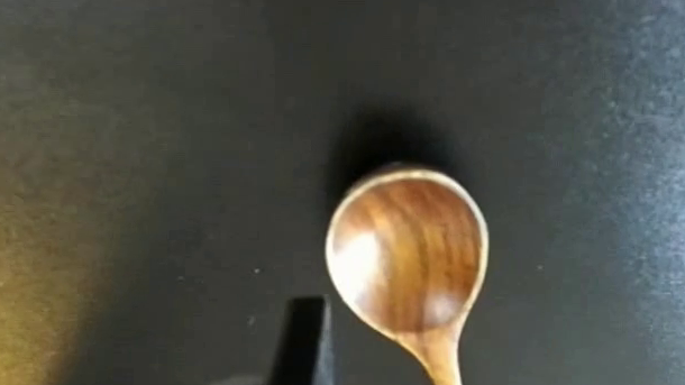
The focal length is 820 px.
(1) what depth is the surface at [69, 98] at
Use a full sentence.
Solution: The estimated depth of the surface at [69, 98] from the camera is 0.193 m.
(2) Tell me the distance from the viewpoint to the surface at [281, 74]. Use a full sentence.
Solution: The depth of the surface at [281, 74] is 0.194 m.
(3) Range to the surface at [581, 24]? Use a full sentence.
Solution: From the viewpoint of this photo, the surface at [581, 24] is 0.192 m away.
(4) Where along the depth axis is the surface at [127, 38], counting from the camera? Use a full sentence.
Solution: From where the picture was taken, the surface at [127, 38] is about 0.186 m away.
(5) What's the camera's distance to the surface at [622, 234]? Use a full sentence.
Solution: The distance between the camera and the surface at [622, 234] comes out to 0.233 m.
